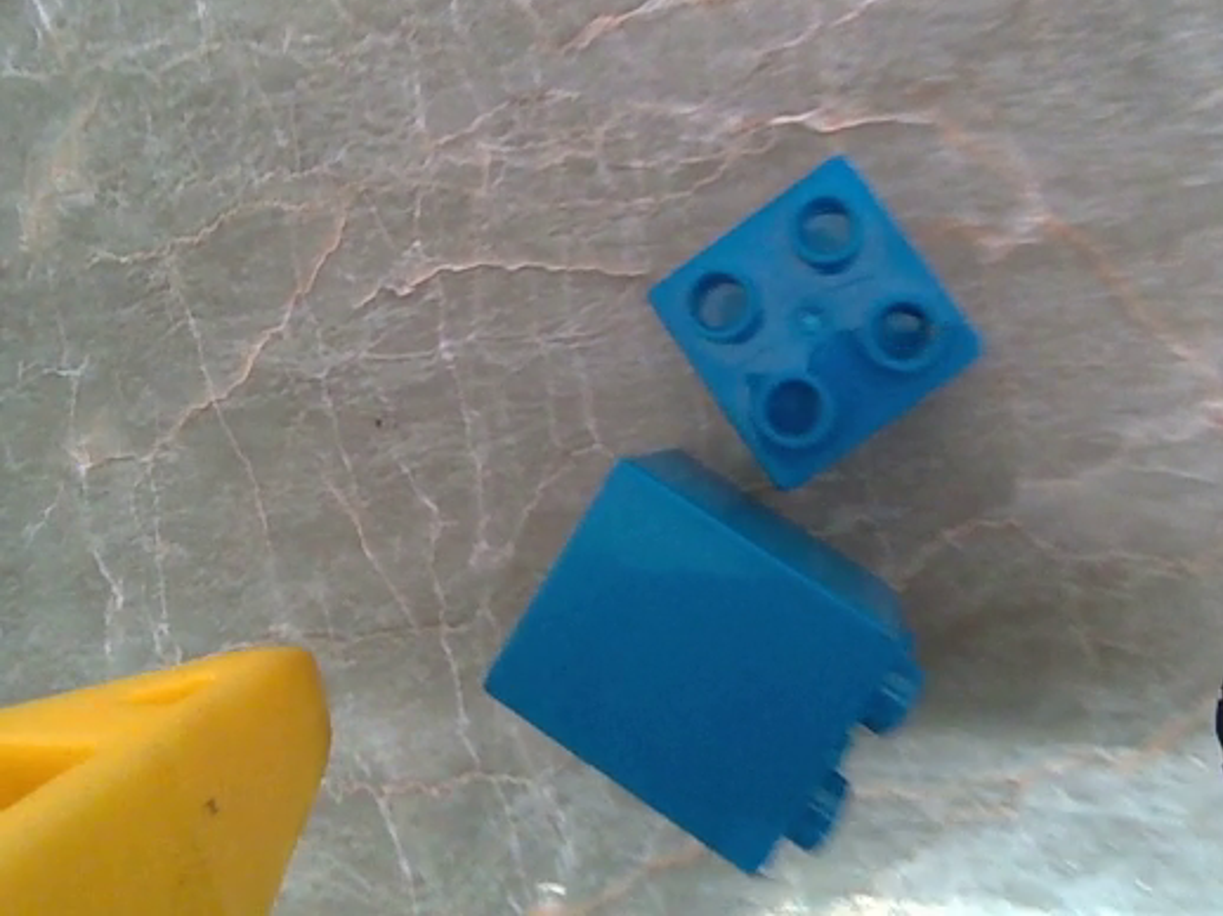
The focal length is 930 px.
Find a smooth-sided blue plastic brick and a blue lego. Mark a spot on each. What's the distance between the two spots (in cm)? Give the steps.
Smooth-sided blue plastic brick: pixel (700, 650), depth ≈ 10.3 cm
Blue lego: pixel (811, 319), depth ≈ 11.7 cm
Gap across the image ≈ 4.0 cm
Depth gap = 11.7 - 10.3 = 1.4 cm
Distance = √(gap across the image² + depth gap²) = √(4.0² + 1.4²) = 4.2 cm
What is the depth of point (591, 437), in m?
0.139
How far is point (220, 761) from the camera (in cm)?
8.3
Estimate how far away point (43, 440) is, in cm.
15.0
